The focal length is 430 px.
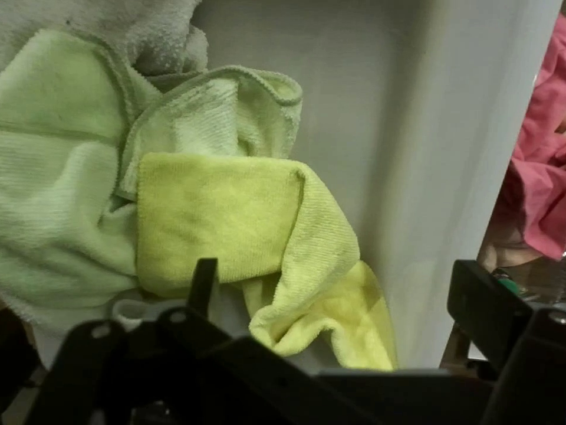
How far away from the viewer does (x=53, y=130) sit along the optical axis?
0.230m

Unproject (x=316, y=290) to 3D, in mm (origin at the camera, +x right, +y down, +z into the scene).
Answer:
(21, 50, 278)

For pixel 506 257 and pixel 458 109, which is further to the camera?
pixel 506 257

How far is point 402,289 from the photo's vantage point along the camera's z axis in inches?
11.90

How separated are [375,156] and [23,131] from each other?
0.226 meters

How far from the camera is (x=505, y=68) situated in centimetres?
20.1

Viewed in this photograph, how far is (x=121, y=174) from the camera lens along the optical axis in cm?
26.7

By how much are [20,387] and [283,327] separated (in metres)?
0.614

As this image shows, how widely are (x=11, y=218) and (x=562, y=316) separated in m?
0.238

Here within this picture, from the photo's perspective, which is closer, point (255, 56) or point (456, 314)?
point (456, 314)

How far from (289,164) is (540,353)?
7.17 inches

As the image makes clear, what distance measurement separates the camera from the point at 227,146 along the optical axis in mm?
273

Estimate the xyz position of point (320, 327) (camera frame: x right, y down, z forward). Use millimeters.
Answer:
(25, 78, 294)

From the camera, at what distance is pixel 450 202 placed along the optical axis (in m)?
0.247

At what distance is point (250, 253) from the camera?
0.271m

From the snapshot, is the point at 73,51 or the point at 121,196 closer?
the point at 73,51

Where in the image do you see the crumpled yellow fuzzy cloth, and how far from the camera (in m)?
[216, 219], 0.265 m

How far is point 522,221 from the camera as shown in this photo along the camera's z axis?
506mm
